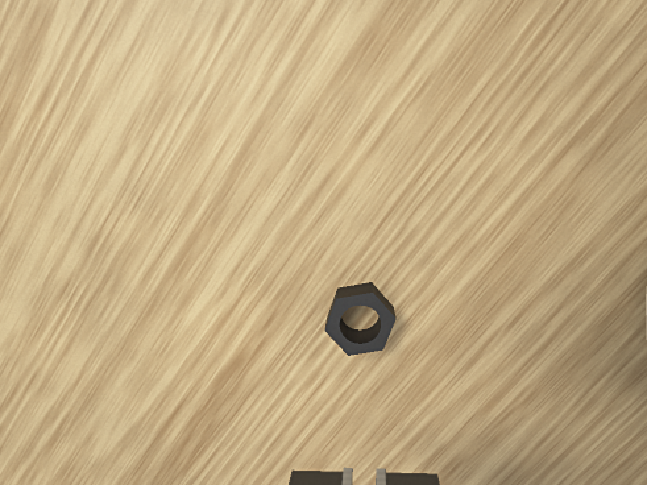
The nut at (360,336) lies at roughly 0.182m from the camera.
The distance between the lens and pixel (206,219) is 0.183m.
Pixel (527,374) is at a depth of 0.188m.
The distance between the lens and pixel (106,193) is 0.183m.
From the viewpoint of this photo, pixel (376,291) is 0.176m away.
